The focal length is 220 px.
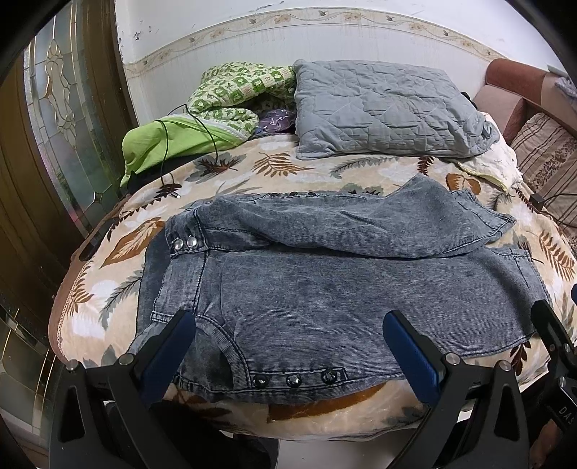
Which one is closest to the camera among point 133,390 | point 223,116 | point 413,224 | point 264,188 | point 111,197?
point 133,390

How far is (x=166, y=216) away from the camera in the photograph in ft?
1.315

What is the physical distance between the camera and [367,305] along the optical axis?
0.217m

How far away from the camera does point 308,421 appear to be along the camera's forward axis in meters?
0.164

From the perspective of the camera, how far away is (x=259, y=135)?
64.8cm

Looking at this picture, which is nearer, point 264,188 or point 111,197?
point 264,188

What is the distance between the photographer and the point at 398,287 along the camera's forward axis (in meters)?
0.229

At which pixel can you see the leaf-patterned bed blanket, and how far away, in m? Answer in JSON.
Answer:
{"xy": [119, 245], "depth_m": 0.351}

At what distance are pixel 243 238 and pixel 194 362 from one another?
166 millimetres

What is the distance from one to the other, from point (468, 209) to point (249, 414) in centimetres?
49.6

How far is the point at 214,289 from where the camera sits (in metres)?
0.239

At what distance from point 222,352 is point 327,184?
0.369 metres

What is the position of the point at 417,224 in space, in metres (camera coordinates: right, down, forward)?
(0.188, -0.035, 0.282)

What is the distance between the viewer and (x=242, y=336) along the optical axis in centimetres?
19.4

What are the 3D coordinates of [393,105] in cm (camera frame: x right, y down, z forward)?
(29.0, -38.8, 46.0)

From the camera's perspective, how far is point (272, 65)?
0.722 m

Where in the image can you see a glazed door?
[65, 119]

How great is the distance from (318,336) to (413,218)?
8.78 inches

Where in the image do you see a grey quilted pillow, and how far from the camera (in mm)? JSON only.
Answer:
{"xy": [382, 108], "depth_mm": 463}

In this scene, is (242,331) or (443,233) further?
(443,233)

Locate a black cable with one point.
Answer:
(167, 141)
